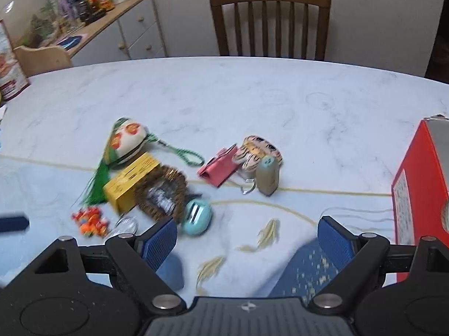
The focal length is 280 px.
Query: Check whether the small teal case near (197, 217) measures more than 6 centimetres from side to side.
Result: No
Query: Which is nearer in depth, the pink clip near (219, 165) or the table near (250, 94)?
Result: The pink clip
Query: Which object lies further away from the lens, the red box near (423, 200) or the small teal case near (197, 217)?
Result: The small teal case
